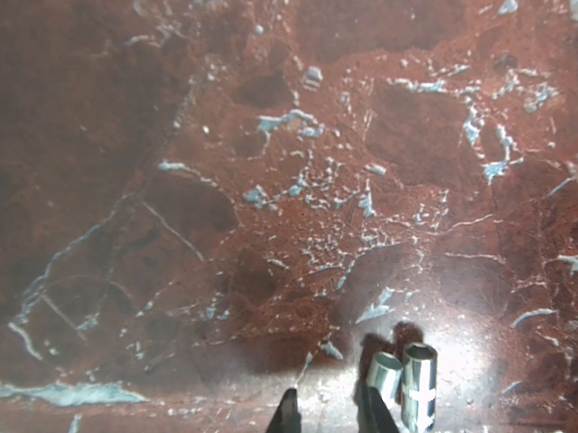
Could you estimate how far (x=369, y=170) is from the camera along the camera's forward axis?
0.10 meters

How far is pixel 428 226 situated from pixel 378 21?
0.211 ft

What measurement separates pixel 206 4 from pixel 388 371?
123 millimetres

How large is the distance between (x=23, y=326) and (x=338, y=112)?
123mm

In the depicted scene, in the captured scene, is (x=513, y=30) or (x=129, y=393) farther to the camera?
(x=129, y=393)

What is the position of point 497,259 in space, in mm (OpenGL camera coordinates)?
(76, -15, -102)

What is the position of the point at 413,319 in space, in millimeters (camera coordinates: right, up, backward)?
(45, -35, -106)

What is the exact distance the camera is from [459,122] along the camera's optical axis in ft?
0.32

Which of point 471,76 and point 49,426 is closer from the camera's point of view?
point 471,76

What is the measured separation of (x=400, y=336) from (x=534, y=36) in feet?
0.35

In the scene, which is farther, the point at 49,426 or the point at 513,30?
the point at 49,426

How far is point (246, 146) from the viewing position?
0.10m

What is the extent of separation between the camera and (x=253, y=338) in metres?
0.11

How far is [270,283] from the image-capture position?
0.352 ft

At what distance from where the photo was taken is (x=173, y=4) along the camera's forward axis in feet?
0.33

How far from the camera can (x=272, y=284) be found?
4.23 inches

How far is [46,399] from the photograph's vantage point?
117 mm

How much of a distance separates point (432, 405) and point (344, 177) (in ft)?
0.26

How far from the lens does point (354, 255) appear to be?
105mm

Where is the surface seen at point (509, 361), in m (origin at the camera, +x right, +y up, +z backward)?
(0.084, -0.052, -0.106)

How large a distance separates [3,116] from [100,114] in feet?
0.09
